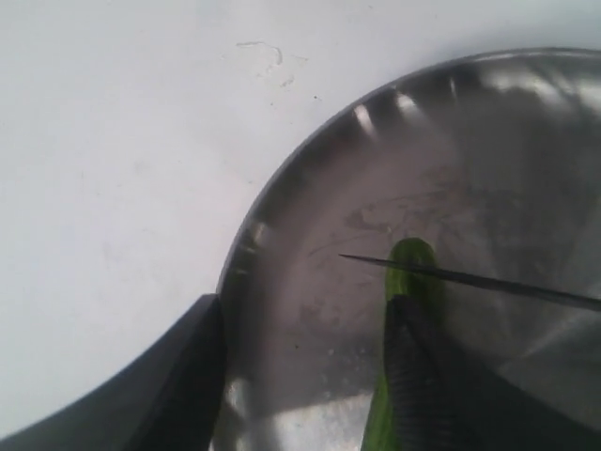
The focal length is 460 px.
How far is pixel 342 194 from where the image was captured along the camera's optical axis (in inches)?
8.79

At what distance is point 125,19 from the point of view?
0.332 metres

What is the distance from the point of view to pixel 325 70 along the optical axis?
0.851ft

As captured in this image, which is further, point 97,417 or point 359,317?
point 359,317

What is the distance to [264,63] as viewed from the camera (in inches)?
10.89

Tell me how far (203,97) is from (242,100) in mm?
28

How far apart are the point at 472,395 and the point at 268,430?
151 millimetres

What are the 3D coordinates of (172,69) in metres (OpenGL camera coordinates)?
(-0.082, 0.087, -0.300)

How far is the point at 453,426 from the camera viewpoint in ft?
0.231

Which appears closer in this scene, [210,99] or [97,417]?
[97,417]

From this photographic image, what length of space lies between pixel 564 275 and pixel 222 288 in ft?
0.490

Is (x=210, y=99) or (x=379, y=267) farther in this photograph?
(x=210, y=99)

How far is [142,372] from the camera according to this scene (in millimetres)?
81

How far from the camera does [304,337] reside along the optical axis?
0.213 metres

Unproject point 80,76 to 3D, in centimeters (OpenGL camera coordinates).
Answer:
(-15.3, 9.0, -32.7)

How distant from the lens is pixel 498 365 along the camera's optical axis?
186 mm

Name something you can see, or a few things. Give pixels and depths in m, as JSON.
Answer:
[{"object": "vegetable", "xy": [409, 250], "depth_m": 0.208}]
